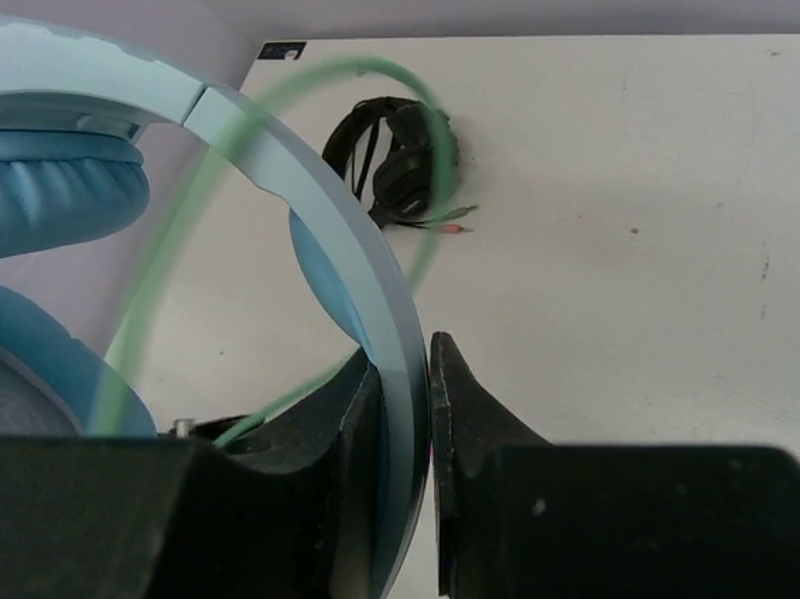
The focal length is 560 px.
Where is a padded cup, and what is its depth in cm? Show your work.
Position in the image: (60, 190)
Endpoints: (65, 133), (65, 243)
Apparent size = 243 - 133 = 110 px
True size ≈ 2.4 cm
Depth = focal length * true size / apparent size = 560 * 2.4 / 110 = 12.2 cm
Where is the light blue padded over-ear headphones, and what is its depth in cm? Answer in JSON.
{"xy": [72, 98], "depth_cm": 10.6}
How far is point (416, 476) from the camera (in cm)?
11.6
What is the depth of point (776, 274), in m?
0.440
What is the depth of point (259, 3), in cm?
83.3
